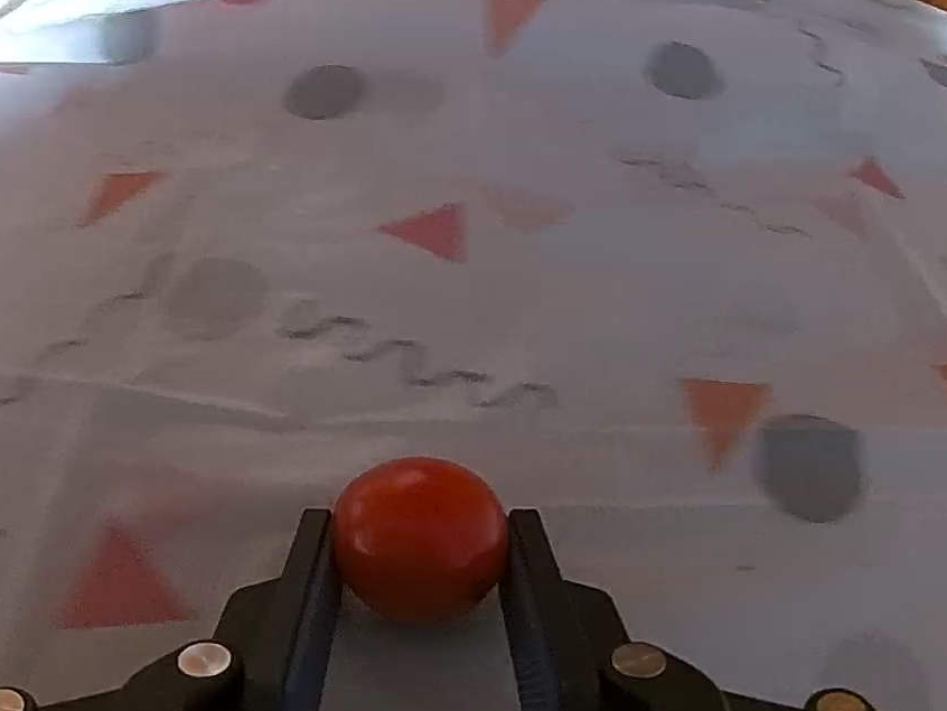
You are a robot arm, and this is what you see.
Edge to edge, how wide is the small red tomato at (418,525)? About 2.8 centimeters, judging by the image.
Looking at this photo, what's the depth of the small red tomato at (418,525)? Maybe 10.6 centimeters.
